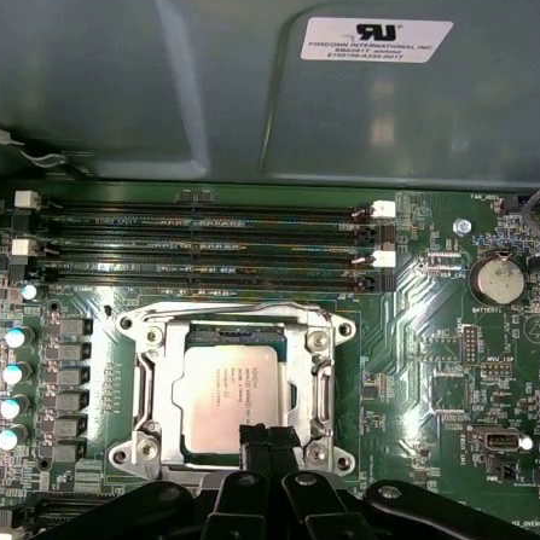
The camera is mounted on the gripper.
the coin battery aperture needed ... 0.9 inches
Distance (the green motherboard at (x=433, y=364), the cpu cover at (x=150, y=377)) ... 4.7 inches
